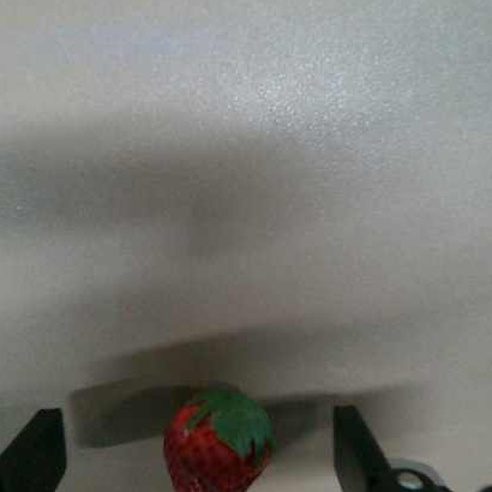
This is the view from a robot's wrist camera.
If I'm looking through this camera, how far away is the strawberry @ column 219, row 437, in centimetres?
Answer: In this image, the depth of the strawberry @ column 219, row 437 is roughly 12.6 centimetres.
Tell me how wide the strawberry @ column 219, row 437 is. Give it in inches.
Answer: To fit around the strawberry @ column 219, row 437, the fingers should spread 1.3 inches.
